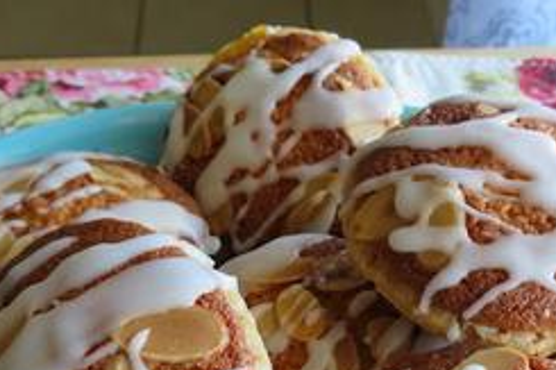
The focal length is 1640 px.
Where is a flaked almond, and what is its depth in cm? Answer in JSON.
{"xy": [178, 334], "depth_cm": 29.3}
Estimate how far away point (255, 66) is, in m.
0.369
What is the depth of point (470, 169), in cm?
31.3
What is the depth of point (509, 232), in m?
0.304
